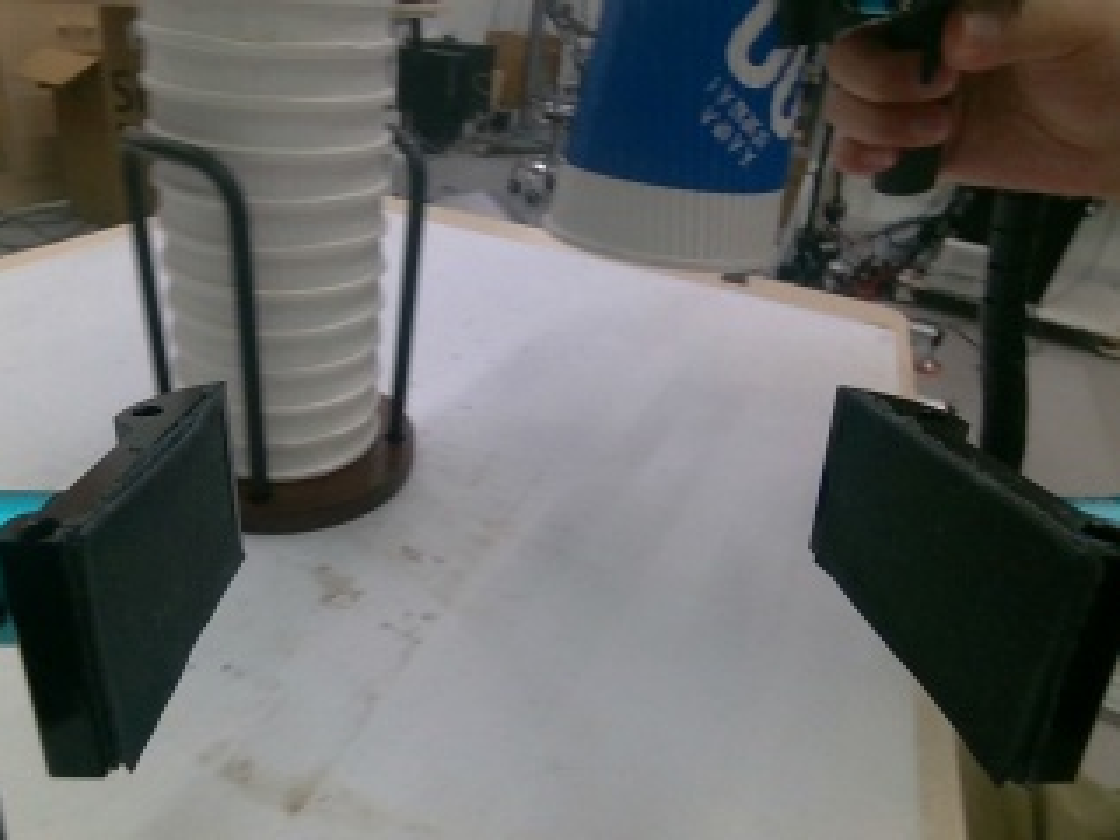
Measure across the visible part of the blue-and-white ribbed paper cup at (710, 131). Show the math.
Physical size ≈ 6.1 cm
Edge pixels: (580, 113), (788, 143)
Size in pixels = sqrt((788 - 580)^2 + (143 - 113)^2) = 210 px
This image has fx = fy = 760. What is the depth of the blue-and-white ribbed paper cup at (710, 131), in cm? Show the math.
Depth = focal length * physical size / size in pixels = 760 * 6.1 / 210 = 22.1 cm
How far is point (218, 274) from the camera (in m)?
0.238
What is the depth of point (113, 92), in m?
2.265
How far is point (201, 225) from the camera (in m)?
0.233
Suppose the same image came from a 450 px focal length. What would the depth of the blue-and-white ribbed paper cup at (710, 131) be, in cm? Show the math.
Depth = focal length * physical size / size in pixels = 450 * 6.1 / 210 = 13.1 cm
